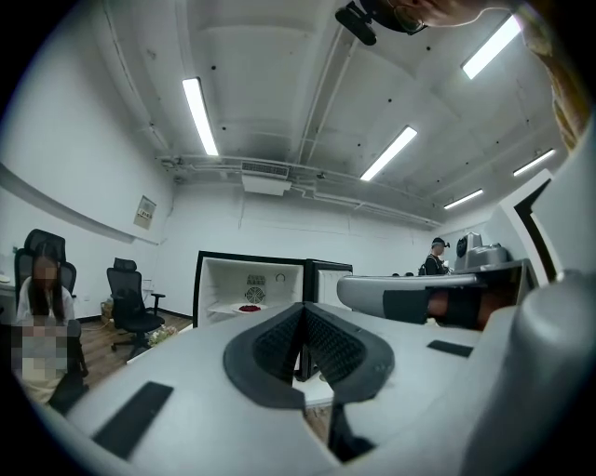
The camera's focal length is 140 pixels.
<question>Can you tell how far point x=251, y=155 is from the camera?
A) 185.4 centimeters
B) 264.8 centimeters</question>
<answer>B</answer>
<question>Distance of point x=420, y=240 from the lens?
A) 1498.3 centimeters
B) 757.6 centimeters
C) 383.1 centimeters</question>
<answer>C</answer>
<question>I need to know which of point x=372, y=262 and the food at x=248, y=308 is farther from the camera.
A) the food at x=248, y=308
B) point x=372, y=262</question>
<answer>B</answer>
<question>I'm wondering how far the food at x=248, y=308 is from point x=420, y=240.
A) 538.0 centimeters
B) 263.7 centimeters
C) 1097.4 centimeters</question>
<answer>A</answer>
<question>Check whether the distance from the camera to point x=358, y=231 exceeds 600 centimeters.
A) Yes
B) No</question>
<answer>B</answer>
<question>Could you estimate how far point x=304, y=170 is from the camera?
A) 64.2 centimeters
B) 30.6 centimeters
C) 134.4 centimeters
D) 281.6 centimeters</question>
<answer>D</answer>
